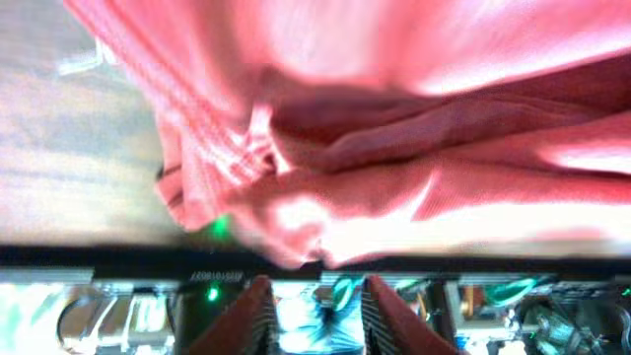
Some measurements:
Q: The bunched shirt near [395, 148]: offset from the fingertips, in the hand frame in cm? Use signs: + is right and up and forward.
A: [+3.3, +2.4, +5.5]
